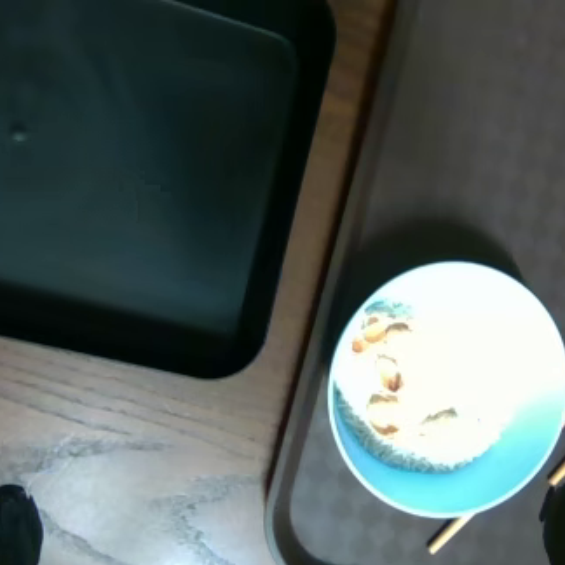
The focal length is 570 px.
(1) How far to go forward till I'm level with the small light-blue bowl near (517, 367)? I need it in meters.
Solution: about 0.181 m
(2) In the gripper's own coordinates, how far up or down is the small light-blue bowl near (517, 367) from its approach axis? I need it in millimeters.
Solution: down 81 mm
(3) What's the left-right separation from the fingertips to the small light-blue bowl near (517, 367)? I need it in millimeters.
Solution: right 120 mm
